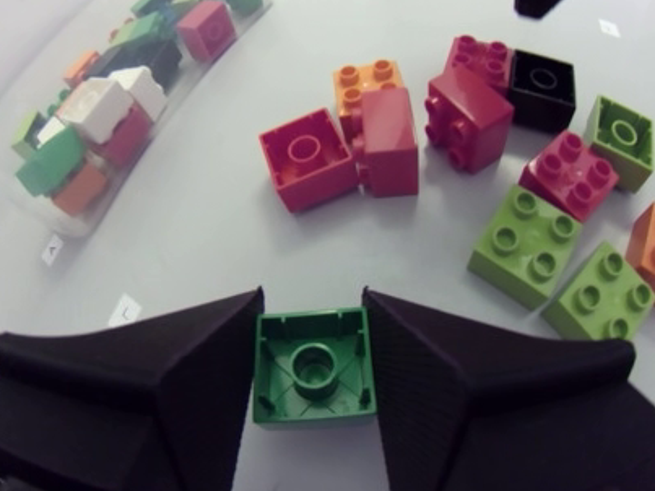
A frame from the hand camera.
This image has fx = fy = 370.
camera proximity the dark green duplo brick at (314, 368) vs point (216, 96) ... The dark green duplo brick at (314, 368).
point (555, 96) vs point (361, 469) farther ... Point (555, 96).
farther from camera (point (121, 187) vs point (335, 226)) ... Point (121, 187).
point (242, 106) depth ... 8 in.
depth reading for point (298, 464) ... 5 in.
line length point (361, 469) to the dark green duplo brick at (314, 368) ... 2 in.
